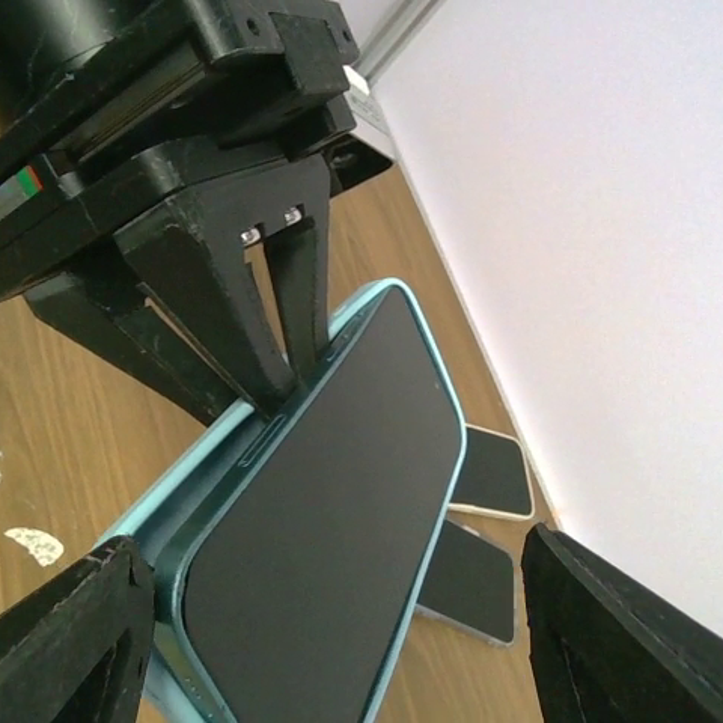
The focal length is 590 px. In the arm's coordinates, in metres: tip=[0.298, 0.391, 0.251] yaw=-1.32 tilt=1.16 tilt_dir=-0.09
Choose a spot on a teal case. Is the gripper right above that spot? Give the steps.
Teal case: pixel (149, 520)
Spot straight below the gripper: (263, 592)
Error right in the picture ~ -0.022 m
Error up in the picture ~ 0.012 m
Picture right, in the arm's axes = (cos(yaw), sin(yaw)) = (cos(-1.32), sin(-1.32)) = (0.248, -0.969)
Picture up, in the arm's axes = (-sin(yaw), cos(yaw)) = (0.969, 0.248)
Move = error right * picture right + error up * picture up = -0.022 * (0.248, -0.969) + 0.012 * (0.969, 0.248) = (0.006, 0.024) m
Goal = tip + move = (0.298, 0.391) + (0.006, 0.024) = (0.304, 0.415) m
Distance to move = sqrt(0.006**2 + 0.024**2) = 0.025 m
Lined up (within 0.02 m)? 0.025 >= 0.02, so no
